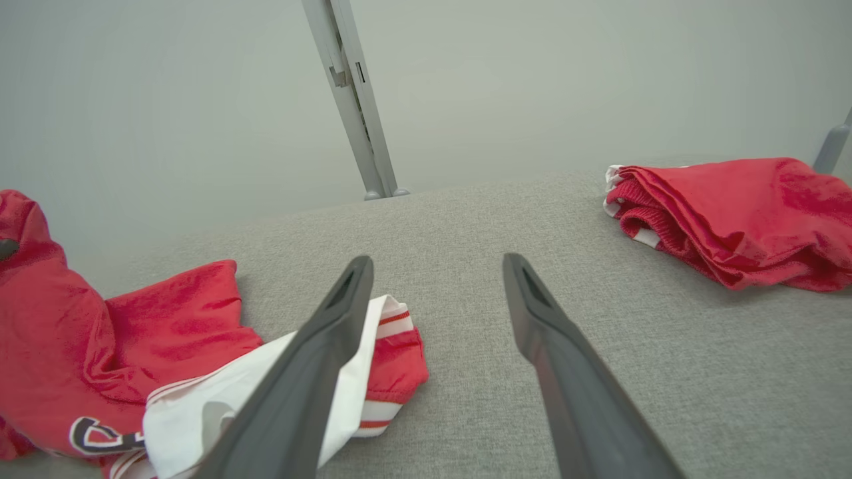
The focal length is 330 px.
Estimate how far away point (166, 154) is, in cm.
71.8
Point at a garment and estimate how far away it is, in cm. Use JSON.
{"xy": [127, 346], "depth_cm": 25.2}
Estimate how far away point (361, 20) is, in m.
0.554
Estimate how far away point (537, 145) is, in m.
0.663
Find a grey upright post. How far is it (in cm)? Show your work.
Pixel: (353, 100)
Edges: (336, 102), (372, 91)
Span in the image = sqrt((372 - 336)**2 + (102 - 91)**2) = 38 px
Actual span ~ 7.6 cm
Distance = focal length * actual span / span in the image = 330 * 7.6 / 38 = 66.0 cm
